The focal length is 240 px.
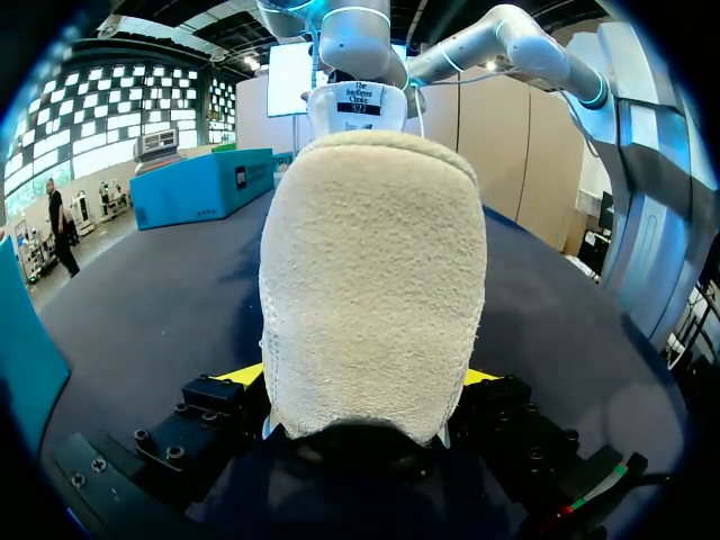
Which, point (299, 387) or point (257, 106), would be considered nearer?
point (299, 387)

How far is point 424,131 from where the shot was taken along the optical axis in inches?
71.18

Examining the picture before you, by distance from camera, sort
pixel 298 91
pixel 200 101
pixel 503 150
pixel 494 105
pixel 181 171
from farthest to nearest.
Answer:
pixel 200 101 → pixel 503 150 → pixel 494 105 → pixel 298 91 → pixel 181 171

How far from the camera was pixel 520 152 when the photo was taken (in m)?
1.742

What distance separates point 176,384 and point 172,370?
0.045ft

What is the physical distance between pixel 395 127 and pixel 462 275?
0.476ft

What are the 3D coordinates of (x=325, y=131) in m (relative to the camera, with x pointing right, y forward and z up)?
(-0.024, 0.153, 0.108)

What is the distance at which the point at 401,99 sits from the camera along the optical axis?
136mm

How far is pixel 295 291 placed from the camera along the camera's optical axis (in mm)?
58

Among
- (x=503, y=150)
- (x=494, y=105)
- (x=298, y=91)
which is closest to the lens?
(x=298, y=91)

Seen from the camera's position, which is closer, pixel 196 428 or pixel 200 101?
pixel 196 428

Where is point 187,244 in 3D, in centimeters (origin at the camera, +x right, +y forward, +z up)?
(-27.8, 31.3, 5.0)

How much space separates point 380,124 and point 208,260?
0.257 meters

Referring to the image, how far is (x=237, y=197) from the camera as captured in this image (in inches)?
18.75

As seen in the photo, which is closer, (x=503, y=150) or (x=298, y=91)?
(x=298, y=91)

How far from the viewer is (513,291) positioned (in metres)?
0.214

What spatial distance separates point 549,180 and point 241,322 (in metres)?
2.934

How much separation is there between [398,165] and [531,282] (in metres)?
0.269

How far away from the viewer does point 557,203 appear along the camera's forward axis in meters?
1.914

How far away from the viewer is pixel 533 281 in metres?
0.234

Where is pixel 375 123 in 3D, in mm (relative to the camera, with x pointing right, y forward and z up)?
(13, 154, 116)

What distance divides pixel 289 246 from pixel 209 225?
1.459ft

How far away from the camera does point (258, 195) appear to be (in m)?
0.599
